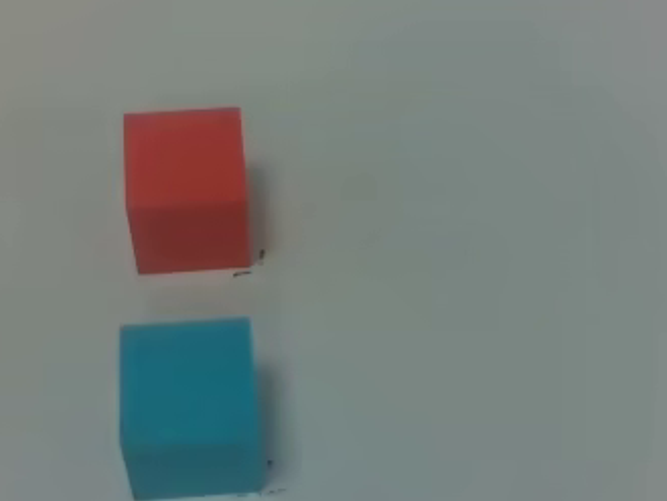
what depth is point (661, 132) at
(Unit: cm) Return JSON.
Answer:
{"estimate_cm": 47.5}
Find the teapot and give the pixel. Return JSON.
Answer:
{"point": null}
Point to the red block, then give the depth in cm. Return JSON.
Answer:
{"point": [187, 187], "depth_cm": 40.2}
